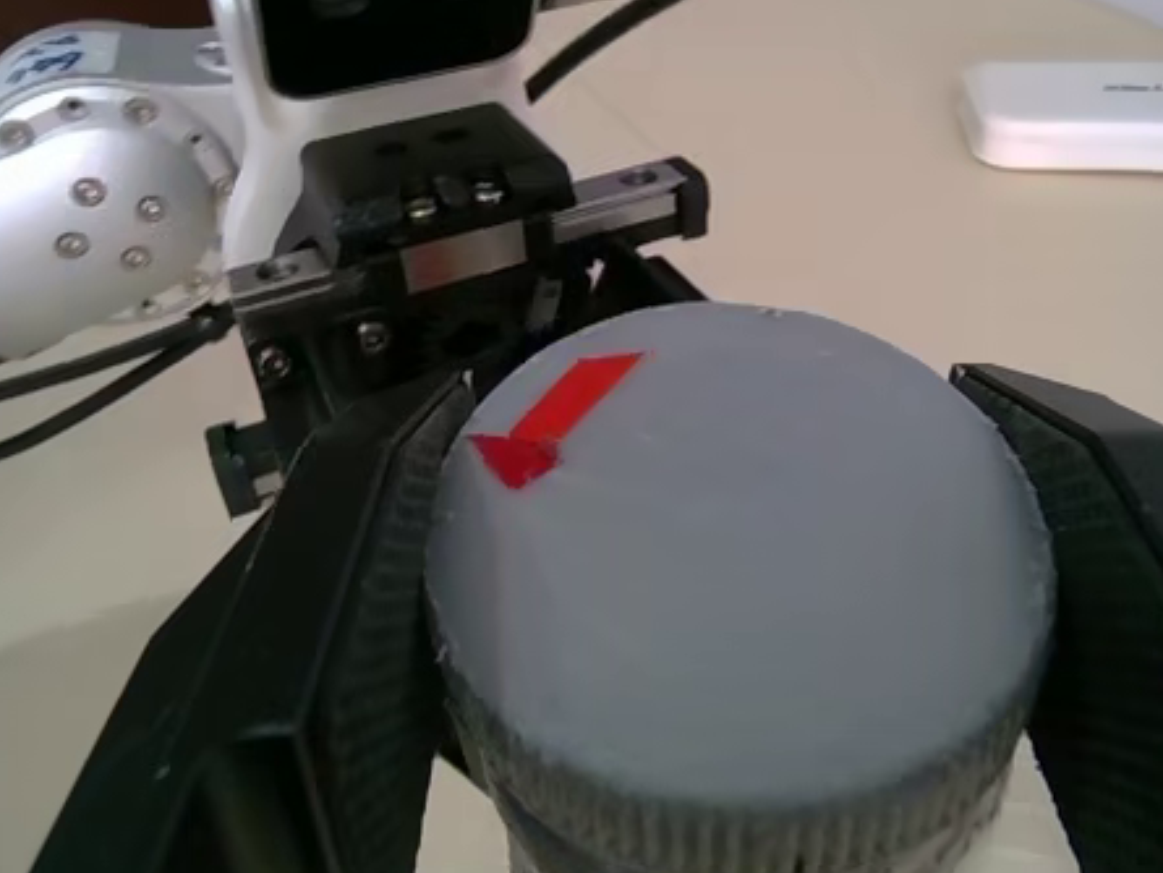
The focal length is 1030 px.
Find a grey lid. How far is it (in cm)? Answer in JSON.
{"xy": [764, 597], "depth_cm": 7.2}
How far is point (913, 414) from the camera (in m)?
0.086
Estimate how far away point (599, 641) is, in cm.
7.0
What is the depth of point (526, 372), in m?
0.092
